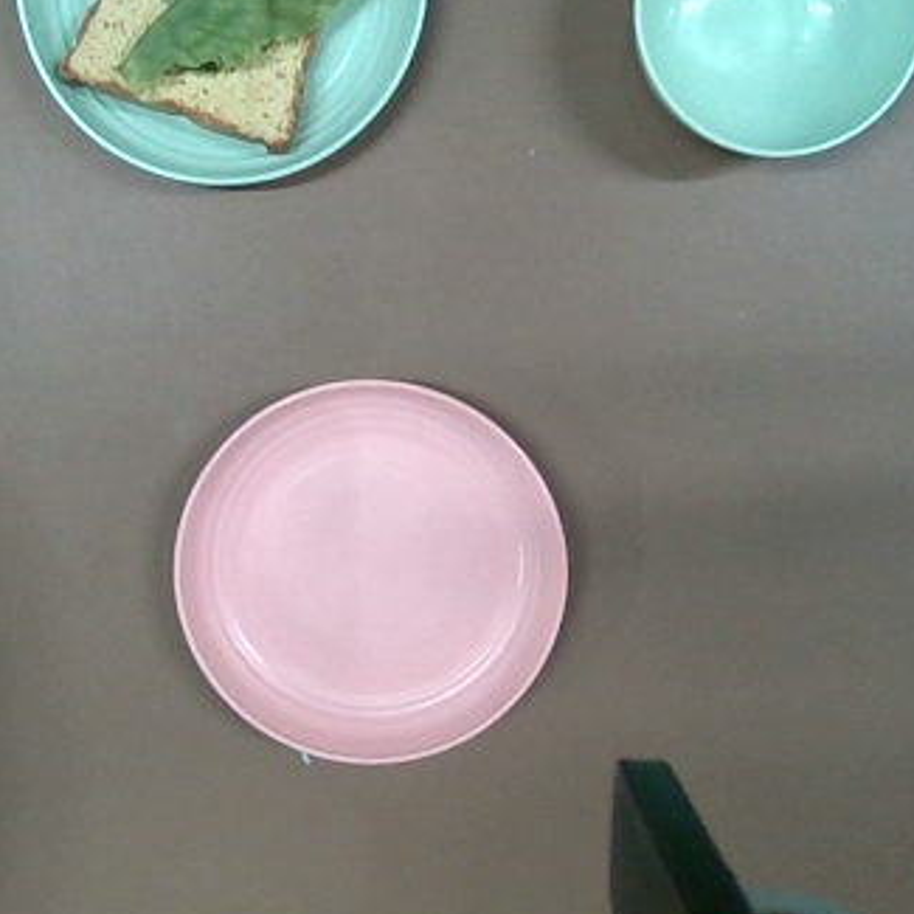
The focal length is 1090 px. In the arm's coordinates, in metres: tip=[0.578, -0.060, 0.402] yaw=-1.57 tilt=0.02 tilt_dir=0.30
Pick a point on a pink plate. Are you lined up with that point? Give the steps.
Pink plate: at (375, 572)
Going straight down, the gripper lands at: (349, 474)
Gap right in the image ≈ 0.013 m
Gap up in the image ≈ -0.052 m
Image right, in the arm's axes = (cos(yaw), sin(yaw)) = (cos(-1.57), sin(-1.57)) = (0.001, -1.000)
Image up, in the arm's axes = (-sin(yaw), cos(yaw)) = (1.000, 0.001)
Move = gap right × image right + gap up × image up = 0.013 × (0.001, -1.000) + (-0.052) × (1.000, 0.001) = (-0.052, -0.013) m
Goal = tip + move = (0.578, -0.060) + (-0.052, -0.013) = (0.526, -0.073) m
Distance to move = √((-0.052)² + (-0.013)²) = 0.054 m
Lined up (within 0.02 m)? 0.054 ≥ 0.02, so no
